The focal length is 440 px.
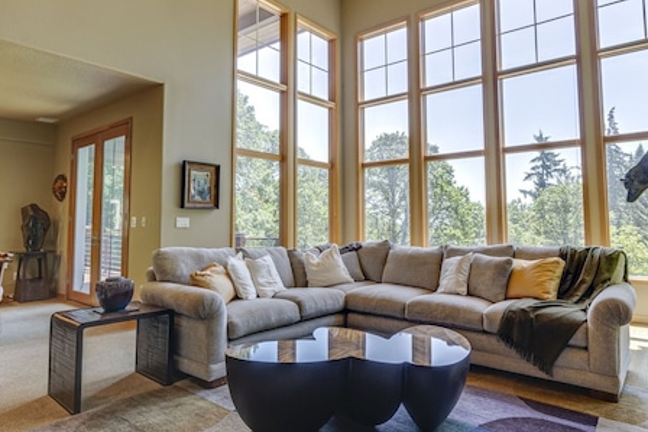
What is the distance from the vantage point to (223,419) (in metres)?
2.52

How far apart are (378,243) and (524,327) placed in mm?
2101

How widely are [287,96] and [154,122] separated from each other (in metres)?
2.04

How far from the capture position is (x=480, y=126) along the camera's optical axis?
5830 mm

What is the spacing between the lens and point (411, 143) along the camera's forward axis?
6427 millimetres

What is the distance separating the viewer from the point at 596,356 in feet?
9.07

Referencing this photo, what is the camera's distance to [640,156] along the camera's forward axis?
4.74 meters

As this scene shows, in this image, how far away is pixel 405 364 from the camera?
7.49ft

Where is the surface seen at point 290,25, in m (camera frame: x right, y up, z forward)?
(-0.49, 2.78, 6.20)

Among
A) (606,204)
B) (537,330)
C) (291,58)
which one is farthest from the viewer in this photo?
(291,58)

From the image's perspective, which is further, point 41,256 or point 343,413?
point 41,256

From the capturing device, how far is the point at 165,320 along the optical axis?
10.5 ft

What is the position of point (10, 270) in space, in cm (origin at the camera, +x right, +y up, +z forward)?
(-454, -78, 644)

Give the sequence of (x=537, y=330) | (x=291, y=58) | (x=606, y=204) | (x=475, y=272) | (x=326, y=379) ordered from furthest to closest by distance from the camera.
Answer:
(x=291, y=58) > (x=606, y=204) > (x=475, y=272) > (x=537, y=330) > (x=326, y=379)

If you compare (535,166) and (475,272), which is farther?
(535,166)

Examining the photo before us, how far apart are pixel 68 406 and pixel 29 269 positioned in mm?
4558

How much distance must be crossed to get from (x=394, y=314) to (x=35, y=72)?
4.24m

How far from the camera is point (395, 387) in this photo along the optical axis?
2266 millimetres

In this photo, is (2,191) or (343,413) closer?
(343,413)

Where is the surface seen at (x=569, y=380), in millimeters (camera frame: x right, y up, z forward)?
(1603, -1071, 2882)

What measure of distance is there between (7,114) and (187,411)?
5.63 m

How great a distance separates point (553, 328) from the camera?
2908 mm

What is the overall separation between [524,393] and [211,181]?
3801 mm
